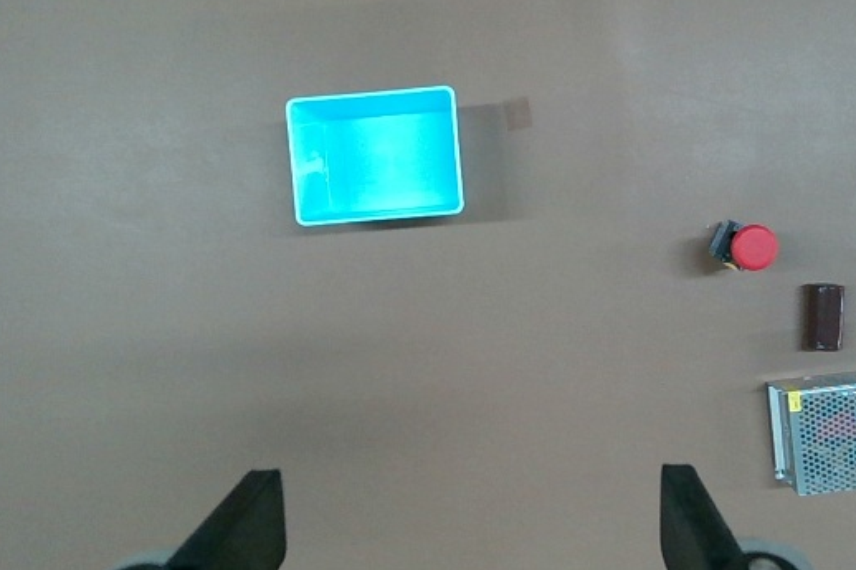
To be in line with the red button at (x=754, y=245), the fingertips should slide 20.9 centimetres right.
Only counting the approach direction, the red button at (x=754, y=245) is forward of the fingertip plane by 37.5 centimetres.
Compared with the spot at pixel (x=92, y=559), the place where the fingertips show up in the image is higher.
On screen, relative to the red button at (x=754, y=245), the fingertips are lower.
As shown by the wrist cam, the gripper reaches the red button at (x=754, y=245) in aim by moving up.
